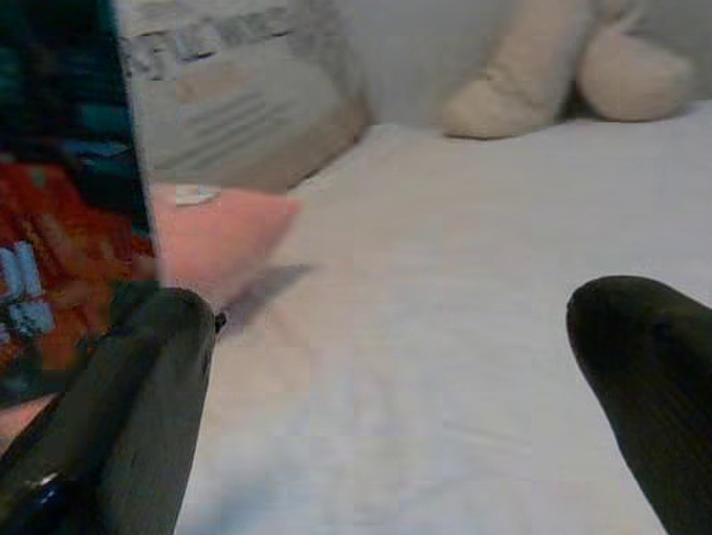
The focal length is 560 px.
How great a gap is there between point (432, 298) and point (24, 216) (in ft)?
1.310

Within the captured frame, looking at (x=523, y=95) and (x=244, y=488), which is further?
(x=523, y=95)

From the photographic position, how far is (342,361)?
18.50 inches

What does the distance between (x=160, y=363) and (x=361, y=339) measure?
427 millimetres

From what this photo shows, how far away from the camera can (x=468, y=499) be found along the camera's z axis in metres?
0.325

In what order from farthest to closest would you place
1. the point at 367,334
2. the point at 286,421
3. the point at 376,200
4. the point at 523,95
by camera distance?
the point at 523,95 → the point at 376,200 → the point at 367,334 → the point at 286,421

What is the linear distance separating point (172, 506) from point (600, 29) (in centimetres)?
115.3

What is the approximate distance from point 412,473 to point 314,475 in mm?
65

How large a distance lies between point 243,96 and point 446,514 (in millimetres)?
808

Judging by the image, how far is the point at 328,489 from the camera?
35.1cm

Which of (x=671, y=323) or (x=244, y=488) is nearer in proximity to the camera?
(x=671, y=323)

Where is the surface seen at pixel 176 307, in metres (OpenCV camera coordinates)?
(-0.029, 0.007, 0.090)

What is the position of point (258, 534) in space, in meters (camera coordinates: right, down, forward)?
(-0.059, 0.162, 0.336)

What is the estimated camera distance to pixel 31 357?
0.224 metres

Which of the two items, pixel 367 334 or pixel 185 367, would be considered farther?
pixel 367 334

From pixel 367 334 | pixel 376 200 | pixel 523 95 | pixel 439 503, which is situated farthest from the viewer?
pixel 523 95

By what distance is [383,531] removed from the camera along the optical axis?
31.9cm

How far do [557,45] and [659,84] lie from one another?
0.191 metres

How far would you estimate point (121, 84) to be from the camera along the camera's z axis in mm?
222

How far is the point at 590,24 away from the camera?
1.022 metres

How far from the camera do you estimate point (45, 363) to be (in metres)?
0.227

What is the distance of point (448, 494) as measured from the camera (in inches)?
13.03

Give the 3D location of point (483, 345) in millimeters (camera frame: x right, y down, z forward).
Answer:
(106, 65, 464)
